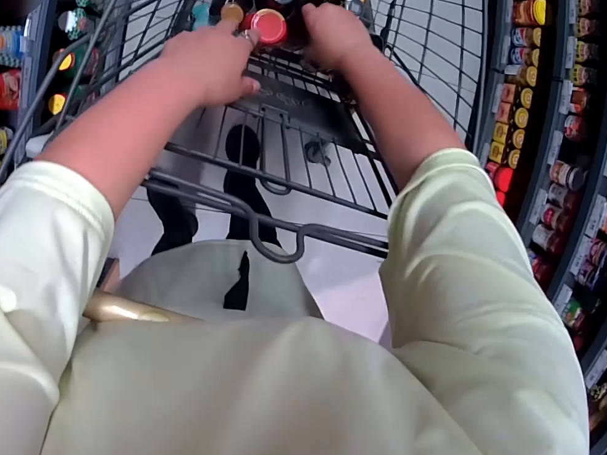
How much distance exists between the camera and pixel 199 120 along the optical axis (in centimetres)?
111.4

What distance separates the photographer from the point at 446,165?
0.300 m

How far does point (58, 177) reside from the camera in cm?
17.1

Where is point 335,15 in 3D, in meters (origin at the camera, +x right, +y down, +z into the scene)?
(0.052, -0.263, 0.423)

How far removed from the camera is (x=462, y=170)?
29.1cm

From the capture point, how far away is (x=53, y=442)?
0.133 m

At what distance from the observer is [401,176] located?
13.44 inches

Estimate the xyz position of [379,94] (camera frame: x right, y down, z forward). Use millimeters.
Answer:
(82, -133, 368)

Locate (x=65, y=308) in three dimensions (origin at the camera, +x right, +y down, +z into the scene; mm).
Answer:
(-125, 46, 170)

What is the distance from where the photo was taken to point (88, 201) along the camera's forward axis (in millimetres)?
184

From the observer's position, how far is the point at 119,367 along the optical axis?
18.8 cm

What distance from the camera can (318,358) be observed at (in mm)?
218
